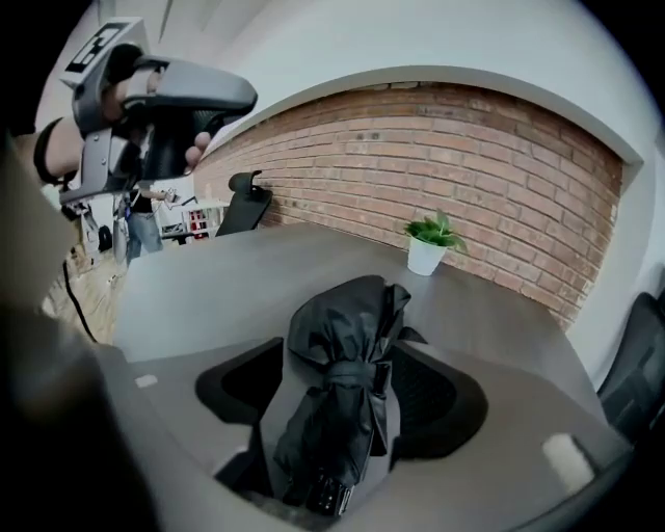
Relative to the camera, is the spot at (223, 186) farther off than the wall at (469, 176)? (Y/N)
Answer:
Y.
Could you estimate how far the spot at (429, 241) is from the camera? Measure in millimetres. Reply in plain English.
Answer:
The spot at (429, 241) is at a depth of 370 mm.
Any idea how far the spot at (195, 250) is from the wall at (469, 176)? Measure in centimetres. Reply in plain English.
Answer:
The distance from the spot at (195, 250) to the wall at (469, 176) is 91 cm.
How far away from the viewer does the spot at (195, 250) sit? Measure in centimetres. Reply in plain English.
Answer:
The spot at (195, 250) is at a depth of 39 cm.
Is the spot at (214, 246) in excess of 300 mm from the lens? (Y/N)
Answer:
Y.
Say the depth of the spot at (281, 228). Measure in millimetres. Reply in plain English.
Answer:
In this image, the depth of the spot at (281, 228) is roughly 676 mm.
